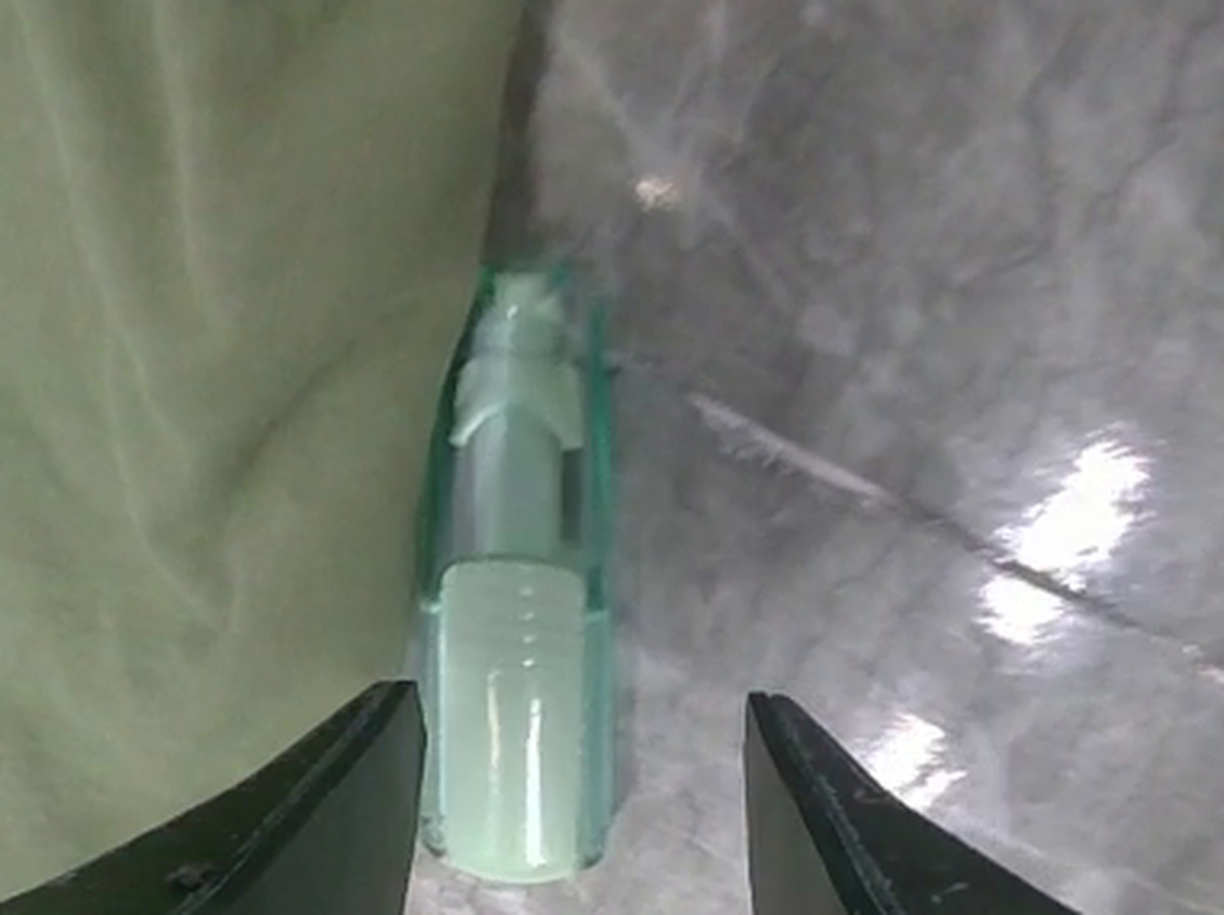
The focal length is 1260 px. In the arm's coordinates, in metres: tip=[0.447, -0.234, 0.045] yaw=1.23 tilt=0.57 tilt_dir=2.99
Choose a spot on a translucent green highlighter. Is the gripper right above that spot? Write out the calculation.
Translucent green highlighter: at (518, 621)
Spot straight below the gripper: (596, 678)
Gap right in the image ~ -0.010 m
Gap up in the image ~ 0.008 m
Image right, in the arm's axes = (cos(yaw), sin(yaw)) = (cos(1.23), sin(1.23)) = (0.334, 0.942)
Image up, in the arm's axes = (-sin(yaw), cos(yaw)) = (-0.942, 0.334)
Move = gap right * image right + gap up * image up = -0.010 * (0.334, 0.942) + 0.008 * (-0.942, 0.334) = (-0.011, -0.007) m
New position = tip + move = (0.447, -0.234) + (-0.011, -0.007) = (0.436, -0.241) m
Length of the move = sqrt((-0.011)**2 + (-0.007)**2) = 0.013 m
Lined up (within 0.02 m)? 0.013 < 0.02, so yes
